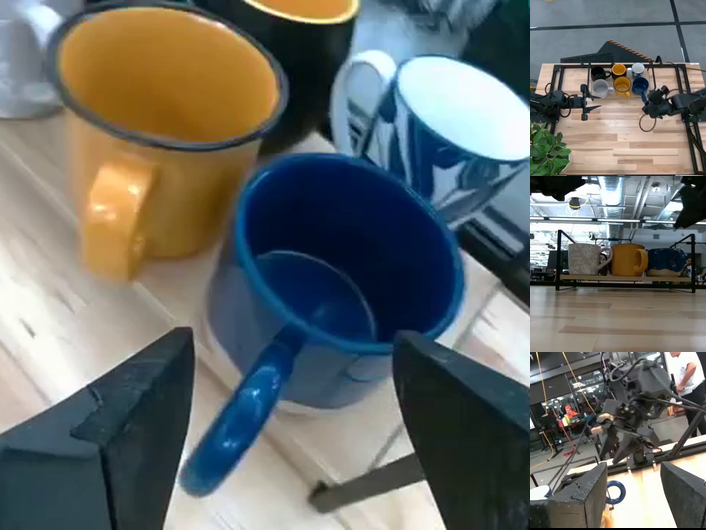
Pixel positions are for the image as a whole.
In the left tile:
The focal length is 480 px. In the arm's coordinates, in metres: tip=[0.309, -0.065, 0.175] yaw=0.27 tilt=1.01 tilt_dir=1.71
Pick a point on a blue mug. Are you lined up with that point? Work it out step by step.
Blue mug: at (349, 280)
Spot straight below the gripper: (248, 428)
Gap right in the image ≈ 0.070 m
Gap up in the image ≈ 0.108 m
Image right, in the arm's axes = (cos(yaw), sin(yaw)) = (cos(0.27), sin(0.27)) = (0.964, 0.267)
Image up, in the arm's axes = (-sin(yaw), cos(yaw)) = (-0.267, 0.964)
Move = gap right × image right + gap up × image up = 0.070 × (0.964, 0.267) + 0.108 × (-0.267, 0.964) = (0.039, 0.123) m
Goal = tip + move = (0.309, -0.065) + (0.039, 0.123) = (0.348, 0.058) m
Length of the move = √(0.039² + 0.123²) = 0.129 m
Lined up (within 0.02 m)? 0.129 ≥ 0.02, so no
